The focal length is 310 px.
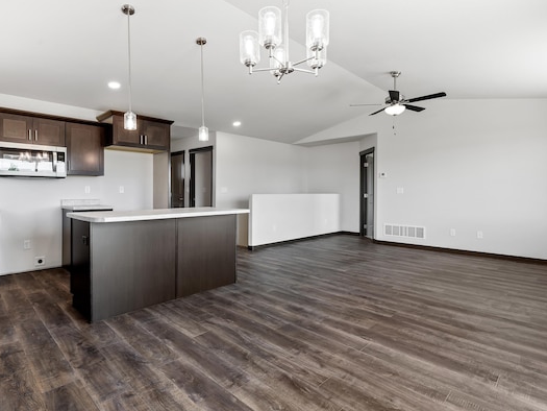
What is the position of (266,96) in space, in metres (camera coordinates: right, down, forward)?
(-0.14, -1.80, 5.07)

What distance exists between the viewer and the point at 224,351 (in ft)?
7.22

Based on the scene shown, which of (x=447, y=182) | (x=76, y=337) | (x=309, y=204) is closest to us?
(x=76, y=337)

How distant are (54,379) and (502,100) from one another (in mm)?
6827

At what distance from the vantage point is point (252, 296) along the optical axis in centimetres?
335

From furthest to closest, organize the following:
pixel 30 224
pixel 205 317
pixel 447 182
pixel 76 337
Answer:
pixel 447 182, pixel 30 224, pixel 205 317, pixel 76 337

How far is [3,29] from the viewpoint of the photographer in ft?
8.39

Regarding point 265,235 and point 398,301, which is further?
point 265,235

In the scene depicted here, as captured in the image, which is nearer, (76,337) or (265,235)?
(76,337)

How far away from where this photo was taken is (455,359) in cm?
222

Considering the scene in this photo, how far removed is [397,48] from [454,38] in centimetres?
55

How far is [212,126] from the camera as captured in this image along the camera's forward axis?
6071 mm

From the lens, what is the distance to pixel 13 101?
12.7 feet

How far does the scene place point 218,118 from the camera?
5.65 meters

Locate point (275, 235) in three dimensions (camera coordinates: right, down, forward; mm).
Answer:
(21, 603, 6339)

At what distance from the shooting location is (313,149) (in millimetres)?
8788

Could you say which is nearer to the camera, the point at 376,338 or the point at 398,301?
the point at 376,338

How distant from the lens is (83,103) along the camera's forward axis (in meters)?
4.36

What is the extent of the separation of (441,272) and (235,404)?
12.5 ft

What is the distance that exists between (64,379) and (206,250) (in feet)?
6.19

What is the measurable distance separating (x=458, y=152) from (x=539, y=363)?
14.4 feet

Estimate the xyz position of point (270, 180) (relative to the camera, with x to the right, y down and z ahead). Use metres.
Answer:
(-0.10, -0.61, 7.68)

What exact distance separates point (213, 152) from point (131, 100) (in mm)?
2266
